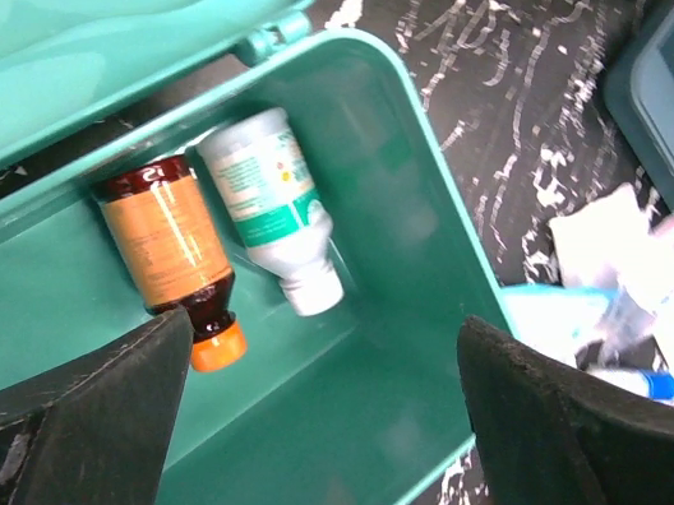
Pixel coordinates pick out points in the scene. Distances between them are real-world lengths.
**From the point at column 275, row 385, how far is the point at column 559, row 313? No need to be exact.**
About 20 centimeters.

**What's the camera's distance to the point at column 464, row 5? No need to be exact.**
About 32 centimeters.

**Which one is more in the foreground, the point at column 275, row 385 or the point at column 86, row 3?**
The point at column 86, row 3.

